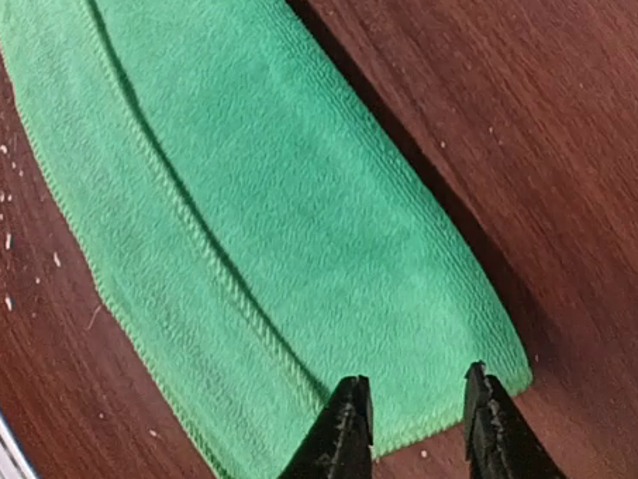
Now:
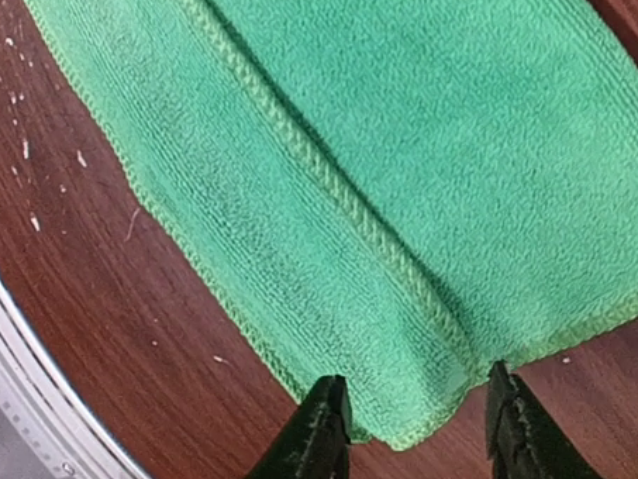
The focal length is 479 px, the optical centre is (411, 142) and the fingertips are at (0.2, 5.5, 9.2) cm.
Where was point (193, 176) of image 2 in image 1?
[147, 289]
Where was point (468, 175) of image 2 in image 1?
[340, 310]
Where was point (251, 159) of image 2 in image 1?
[189, 283]
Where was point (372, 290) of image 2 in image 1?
[270, 386]
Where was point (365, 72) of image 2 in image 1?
[272, 231]
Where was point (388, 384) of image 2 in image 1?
[280, 457]
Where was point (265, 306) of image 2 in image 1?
[192, 392]
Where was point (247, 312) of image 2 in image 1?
[179, 395]
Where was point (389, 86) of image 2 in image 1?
[288, 243]
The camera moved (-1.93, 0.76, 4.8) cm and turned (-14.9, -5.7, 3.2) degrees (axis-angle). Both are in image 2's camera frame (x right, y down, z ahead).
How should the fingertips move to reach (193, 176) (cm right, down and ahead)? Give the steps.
In image 1: (147, 289)
Lens distortion: too large to triangulate
Estimated depth ≈ 13.1 cm
Right of the camera ≈ -6.4 cm
Down from the camera ≈ 1.0 cm
From the fingertips = (right, down, depth) - fingertips = (-6.4, 1.0, 13.1) - (0.2, 5.5, 9.2) = (-6.6, -4.5, 3.9) cm
Would the fingertips close on that exact spot? no
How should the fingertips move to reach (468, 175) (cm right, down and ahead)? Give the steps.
In image 1: (340, 310)
Lens distortion: small
Without the rotation = (340, 310) rotated by (14.9, 5.7, -3.2) degrees = (396, 180)
Shift in x = 396 - 468 = -72 px
Pixels from centre = 396 - 411 = -15 px
Depth = (focal length · move right - pixels from centre · move ahead) / shift = (479 · (-1.93) - (-15) · 4.8) / (-72) = (-924.47 - (-72)) / (-72) = -852.47 / (-72) = 11.8 cm
Right of the camera = (x - centre x) · depth / focal length = (468 - 411) · 11.8 / 479 = 1.4 cm
Down from the camera = (y - centre y) · depth / focal length = (175 - 142) · 11.8 / 479 = 0.8 cm
From the fingertips = (right, down, depth) - fingertips = (1.4, 0.8, 11.8) - (0.2, 5.5, 9.2) = (1.2, -4.7, 2.6) cm
Would the fingertips close on that exact spot? no
